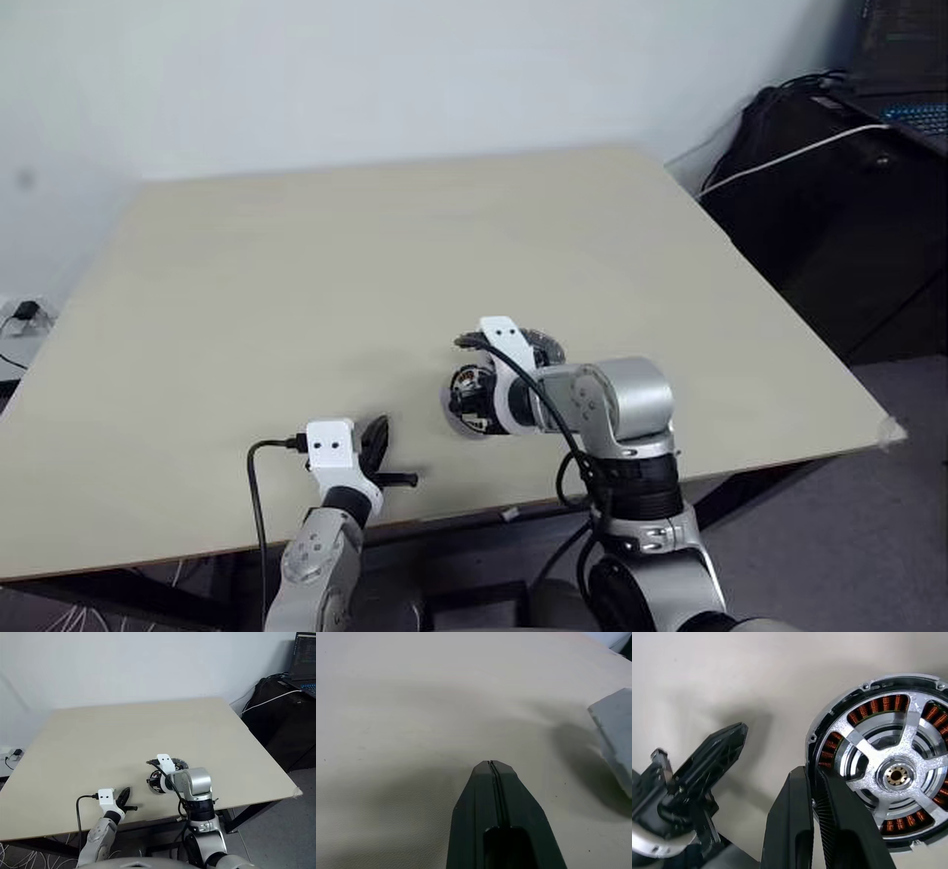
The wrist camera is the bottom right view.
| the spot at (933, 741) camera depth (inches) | 3.5 |
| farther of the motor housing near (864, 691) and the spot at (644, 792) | spot at (644, 792) |
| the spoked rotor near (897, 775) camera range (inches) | 3.4 |
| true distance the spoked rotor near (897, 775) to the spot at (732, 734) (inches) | 4.8 |
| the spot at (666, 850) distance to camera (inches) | 6.0 |
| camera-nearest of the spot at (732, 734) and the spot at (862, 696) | spot at (862, 696) |
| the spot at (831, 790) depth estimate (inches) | 2.9 |
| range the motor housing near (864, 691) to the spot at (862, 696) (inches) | 0.1 |
